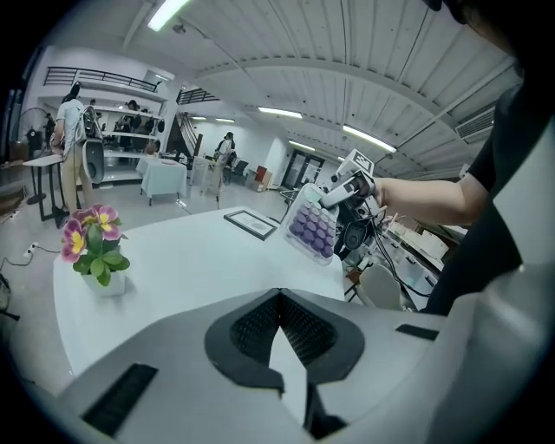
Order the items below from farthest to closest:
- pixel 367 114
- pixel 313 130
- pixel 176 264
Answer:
pixel 313 130 > pixel 367 114 > pixel 176 264

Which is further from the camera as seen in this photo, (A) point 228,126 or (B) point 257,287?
(A) point 228,126

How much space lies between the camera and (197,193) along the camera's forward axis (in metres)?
2.707

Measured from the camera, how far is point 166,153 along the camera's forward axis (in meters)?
2.303

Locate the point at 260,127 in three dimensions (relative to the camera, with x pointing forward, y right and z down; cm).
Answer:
(445.7, -65.5, -375.2)

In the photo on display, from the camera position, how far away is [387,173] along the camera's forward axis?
3997mm

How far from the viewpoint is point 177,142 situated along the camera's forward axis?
260.6 centimetres

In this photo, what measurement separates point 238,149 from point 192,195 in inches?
131.82

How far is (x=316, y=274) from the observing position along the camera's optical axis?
1.436 feet

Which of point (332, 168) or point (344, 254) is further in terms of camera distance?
point (332, 168)

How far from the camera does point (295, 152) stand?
4.619m

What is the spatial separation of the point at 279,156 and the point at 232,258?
202.98 inches

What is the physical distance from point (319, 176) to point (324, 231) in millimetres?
4914

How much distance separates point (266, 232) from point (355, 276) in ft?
6.567

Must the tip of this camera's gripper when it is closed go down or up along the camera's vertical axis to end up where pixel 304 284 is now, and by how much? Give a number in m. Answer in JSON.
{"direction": "down", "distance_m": 0.137}

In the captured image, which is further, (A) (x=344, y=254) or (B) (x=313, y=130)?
(B) (x=313, y=130)

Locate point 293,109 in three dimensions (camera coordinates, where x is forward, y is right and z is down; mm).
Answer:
(3028, 464, -3210)

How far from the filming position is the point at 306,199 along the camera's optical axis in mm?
224

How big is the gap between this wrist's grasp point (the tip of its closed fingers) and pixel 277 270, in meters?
0.294

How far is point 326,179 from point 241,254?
484.2cm

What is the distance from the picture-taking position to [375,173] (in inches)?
165.31

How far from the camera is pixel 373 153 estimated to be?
3.305 m

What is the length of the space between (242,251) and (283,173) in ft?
16.210

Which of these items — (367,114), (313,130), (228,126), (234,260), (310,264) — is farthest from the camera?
(228,126)

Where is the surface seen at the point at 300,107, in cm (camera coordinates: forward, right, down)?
(278.2, 61.7, -306.6)

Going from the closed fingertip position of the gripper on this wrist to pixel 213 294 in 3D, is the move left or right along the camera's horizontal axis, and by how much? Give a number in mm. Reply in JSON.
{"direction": "left", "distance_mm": 141}

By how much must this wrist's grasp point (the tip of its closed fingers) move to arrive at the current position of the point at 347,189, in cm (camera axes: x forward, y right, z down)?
(13.5, 13.6, -12.1)
